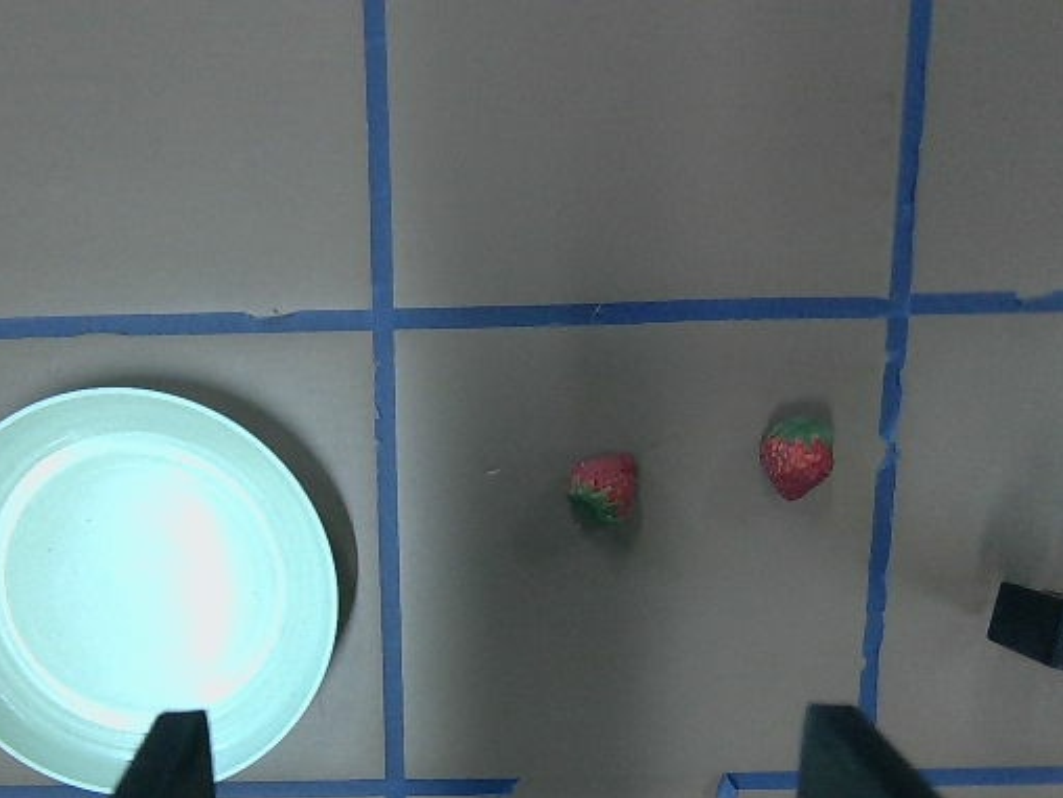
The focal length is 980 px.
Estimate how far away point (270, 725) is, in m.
0.476
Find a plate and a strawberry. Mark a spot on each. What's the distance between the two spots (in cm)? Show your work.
Plate: pixel (126, 560), depth ≈ 47.2 cm
Strawberry: pixel (796, 449), depth ≈ 43.6 cm
Gap across the image ≈ 31.4 cm
Depth gap = 47.2 - 43.6 = 3.6 cm
Straight-line distance = sqrt(gap across the image^2 + depth gap^2) = sqrt(31.4^2 + 3.6^2) = 31.6 cm
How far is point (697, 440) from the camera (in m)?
0.463
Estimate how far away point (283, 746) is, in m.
0.497
